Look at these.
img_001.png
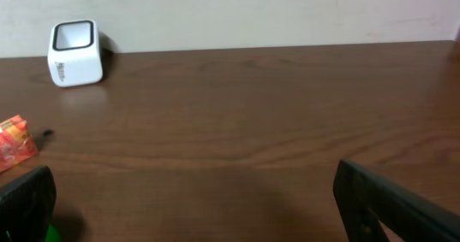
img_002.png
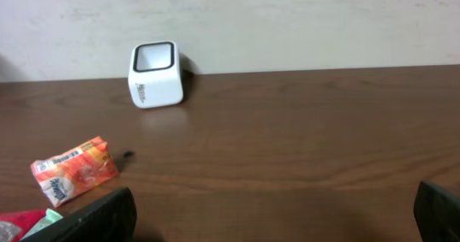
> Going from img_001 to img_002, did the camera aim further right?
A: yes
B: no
B
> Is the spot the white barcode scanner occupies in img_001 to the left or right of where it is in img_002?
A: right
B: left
B
